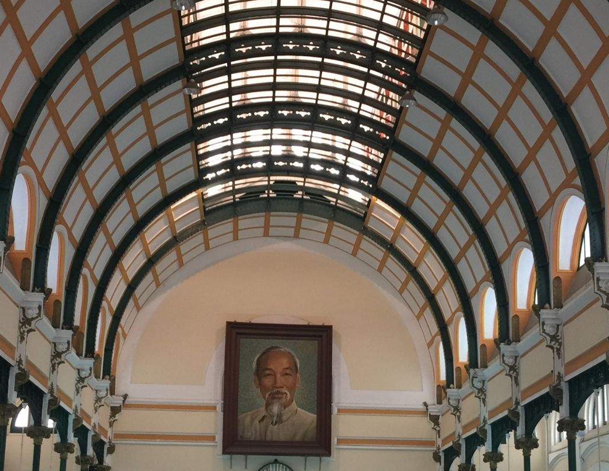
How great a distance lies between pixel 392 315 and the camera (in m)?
51.0

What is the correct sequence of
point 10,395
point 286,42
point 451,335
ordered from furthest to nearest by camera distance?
1. point 451,335
2. point 286,42
3. point 10,395

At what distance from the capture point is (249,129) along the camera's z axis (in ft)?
130

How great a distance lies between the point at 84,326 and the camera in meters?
39.7

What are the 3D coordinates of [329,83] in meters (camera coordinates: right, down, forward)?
(0.90, -5.58, 38.04)

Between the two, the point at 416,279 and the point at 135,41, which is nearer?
the point at 135,41

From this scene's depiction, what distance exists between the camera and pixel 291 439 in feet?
157

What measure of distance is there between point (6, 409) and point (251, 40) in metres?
14.2

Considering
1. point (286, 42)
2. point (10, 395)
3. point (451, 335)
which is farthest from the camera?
point (451, 335)

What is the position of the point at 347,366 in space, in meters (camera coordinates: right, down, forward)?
(2.10, 6.35, 50.17)

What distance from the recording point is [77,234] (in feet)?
116

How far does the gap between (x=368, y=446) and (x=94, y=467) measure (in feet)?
41.9

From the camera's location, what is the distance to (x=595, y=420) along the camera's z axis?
1537 inches

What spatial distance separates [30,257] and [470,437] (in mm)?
20960

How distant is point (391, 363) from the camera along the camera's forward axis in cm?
5028

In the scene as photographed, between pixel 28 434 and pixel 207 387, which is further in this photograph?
pixel 207 387

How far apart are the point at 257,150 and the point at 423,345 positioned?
13594mm

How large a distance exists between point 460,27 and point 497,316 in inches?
487

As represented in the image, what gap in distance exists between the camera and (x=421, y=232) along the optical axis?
138 ft

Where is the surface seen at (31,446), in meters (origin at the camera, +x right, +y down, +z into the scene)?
(-12.40, 9.59, 47.08)

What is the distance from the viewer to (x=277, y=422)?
48.1 metres

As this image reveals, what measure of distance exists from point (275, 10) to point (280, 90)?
6116mm

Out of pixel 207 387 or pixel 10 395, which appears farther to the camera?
pixel 207 387
